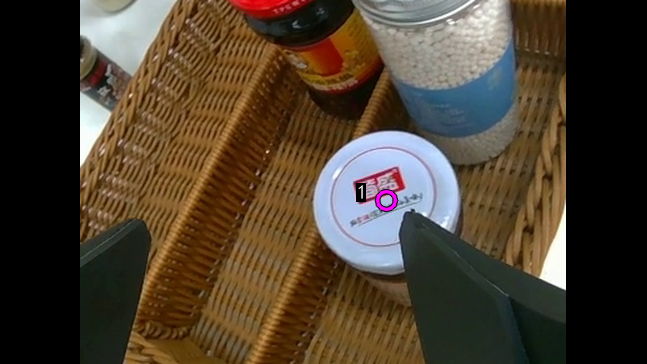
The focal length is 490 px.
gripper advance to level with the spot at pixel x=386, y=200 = 4 centimeters.
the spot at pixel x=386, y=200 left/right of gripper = Right.
